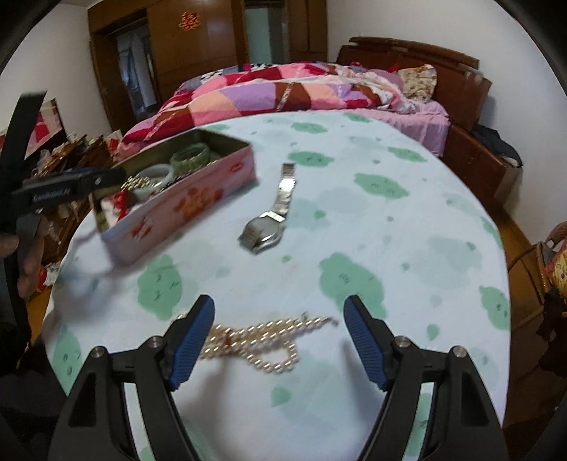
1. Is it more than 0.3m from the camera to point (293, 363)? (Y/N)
N
